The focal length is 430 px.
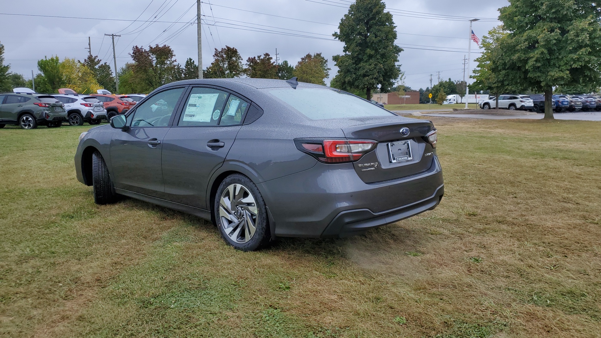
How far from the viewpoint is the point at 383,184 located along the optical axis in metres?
3.27

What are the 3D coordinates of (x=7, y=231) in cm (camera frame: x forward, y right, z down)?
(424, -289, 62)

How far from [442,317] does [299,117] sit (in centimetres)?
179

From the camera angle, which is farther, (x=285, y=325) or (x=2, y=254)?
(x=2, y=254)

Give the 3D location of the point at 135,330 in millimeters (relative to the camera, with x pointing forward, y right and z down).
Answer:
(2457, -947, 924)

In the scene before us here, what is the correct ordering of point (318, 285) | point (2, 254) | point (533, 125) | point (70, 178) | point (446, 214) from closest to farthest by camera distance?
1. point (318, 285)
2. point (2, 254)
3. point (446, 214)
4. point (70, 178)
5. point (533, 125)

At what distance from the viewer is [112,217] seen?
4809 mm

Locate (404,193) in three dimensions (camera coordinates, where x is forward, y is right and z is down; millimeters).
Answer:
(3438, 838, 200)

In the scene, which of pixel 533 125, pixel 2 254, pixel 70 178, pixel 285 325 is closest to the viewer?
pixel 285 325

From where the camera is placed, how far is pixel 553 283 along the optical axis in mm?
3021

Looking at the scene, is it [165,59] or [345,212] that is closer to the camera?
[345,212]

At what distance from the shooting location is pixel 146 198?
186 inches

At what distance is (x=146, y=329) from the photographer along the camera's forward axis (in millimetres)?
2461

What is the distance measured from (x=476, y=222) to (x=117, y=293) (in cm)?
353

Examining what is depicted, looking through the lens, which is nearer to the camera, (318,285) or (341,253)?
(318,285)

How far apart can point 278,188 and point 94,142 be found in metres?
3.16

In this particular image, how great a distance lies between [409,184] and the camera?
3.48 meters

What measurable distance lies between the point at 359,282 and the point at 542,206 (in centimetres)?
331

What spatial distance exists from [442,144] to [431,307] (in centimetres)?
1057

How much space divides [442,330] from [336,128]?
153 centimetres

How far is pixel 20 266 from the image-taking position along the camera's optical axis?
3.38 meters

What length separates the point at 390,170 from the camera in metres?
3.35

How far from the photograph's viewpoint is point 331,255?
3629 mm
